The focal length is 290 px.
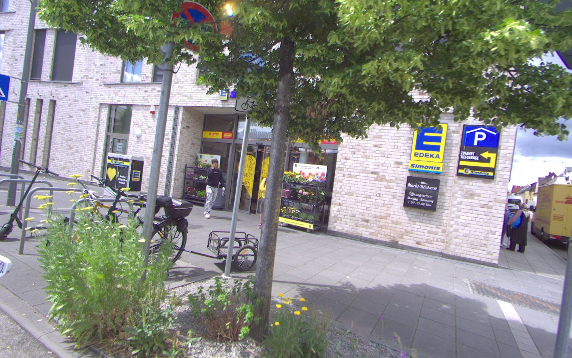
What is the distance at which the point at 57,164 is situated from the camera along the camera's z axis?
14153 mm

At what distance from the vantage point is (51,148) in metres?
14.3

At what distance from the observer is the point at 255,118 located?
138 inches

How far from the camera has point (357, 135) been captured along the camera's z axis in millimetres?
3589

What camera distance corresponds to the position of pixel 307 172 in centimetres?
939

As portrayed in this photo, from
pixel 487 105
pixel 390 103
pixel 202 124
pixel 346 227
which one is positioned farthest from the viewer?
pixel 202 124

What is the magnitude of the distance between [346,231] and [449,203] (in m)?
2.78

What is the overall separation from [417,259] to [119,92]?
13.2 metres

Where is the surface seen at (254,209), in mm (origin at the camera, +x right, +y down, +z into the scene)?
(-1452, 947, 12926)

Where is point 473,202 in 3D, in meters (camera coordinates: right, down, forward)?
(4.62, 0.37, 7.29)

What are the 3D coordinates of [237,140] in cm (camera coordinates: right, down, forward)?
(-191, -173, 1138)

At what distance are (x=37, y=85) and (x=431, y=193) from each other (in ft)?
60.1

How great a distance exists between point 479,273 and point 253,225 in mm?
5805

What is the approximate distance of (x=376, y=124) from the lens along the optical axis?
2828 mm

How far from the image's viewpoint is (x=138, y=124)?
12372 mm

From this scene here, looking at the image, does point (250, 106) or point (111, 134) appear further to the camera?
point (111, 134)

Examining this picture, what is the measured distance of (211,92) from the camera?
346cm

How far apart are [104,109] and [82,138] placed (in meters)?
1.78

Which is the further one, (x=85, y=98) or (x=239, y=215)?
(x=85, y=98)

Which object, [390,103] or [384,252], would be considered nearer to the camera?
[390,103]

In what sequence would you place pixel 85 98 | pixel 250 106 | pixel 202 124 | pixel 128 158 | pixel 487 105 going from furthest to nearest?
pixel 85 98
pixel 202 124
pixel 128 158
pixel 250 106
pixel 487 105

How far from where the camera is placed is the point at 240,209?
11782mm

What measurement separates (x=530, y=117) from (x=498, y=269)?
6337 mm
